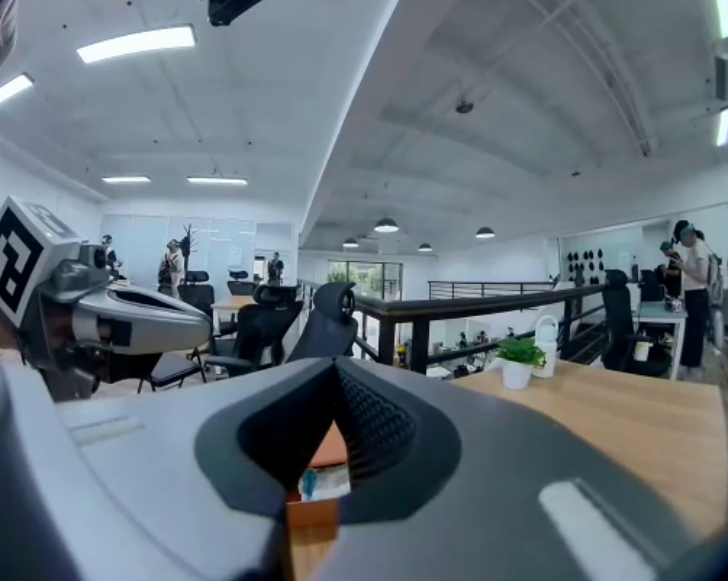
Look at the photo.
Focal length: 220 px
Operator: Depth reading at pixel (261, 235)? Reply in plain English.
Robot: From where the picture was taken, pixel (261, 235) is about 4.82 m away.
Operator: Say the depth of pixel (254, 244). Reply in plain English.
Robot: In this image, the depth of pixel (254, 244) is roughly 4.73 m.
Operator: If I'm looking through this camera, how far away is pixel (296, 123)? Reply in plain English.
Robot: The distance from the camera to pixel (296, 123) is 2.97 m.
Operator: Give me the range from the camera to pixel (161, 193). Reply in plain English.
Robot: Judging by eye, pixel (161, 193) is 3.72 m from the camera.
Operator: Guess how far pixel (290, 58) is from the lens. Reply in plain English.
Robot: The estimated depth of pixel (290, 58) from the camera is 1.68 m.
Operator: I'd like the distance from the camera to pixel (184, 297). Reply in plain English.
Robot: Pixel (184, 297) sits 2.19 m from the camera.
Operator: I'm wondering how far pixel (184, 297) is from pixel (254, 244). Reply in plain English.
Robot: Between pixel (254, 244) and pixel (184, 297), the distance is 2.85 m.
Operator: depth from camera for pixel (316, 99)
Reply in plain English.
Robot: The range from the camera to pixel (316, 99) is 2.46 m.
